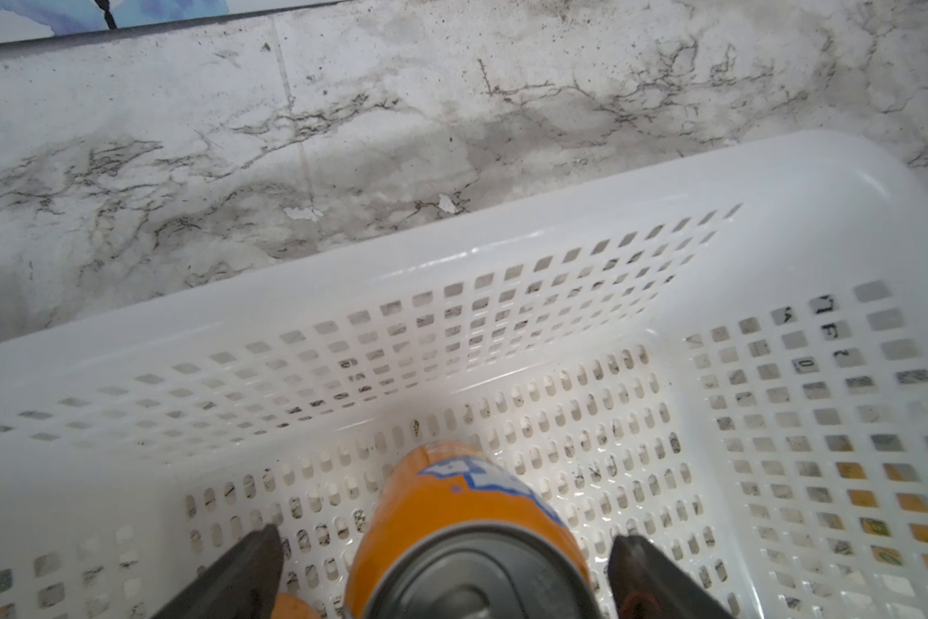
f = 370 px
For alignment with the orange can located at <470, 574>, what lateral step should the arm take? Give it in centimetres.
Right: 0.5 cm.
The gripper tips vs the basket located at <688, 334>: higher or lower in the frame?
Lower.
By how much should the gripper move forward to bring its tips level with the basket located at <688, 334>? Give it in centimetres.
11.3 cm.
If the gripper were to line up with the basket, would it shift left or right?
Right.
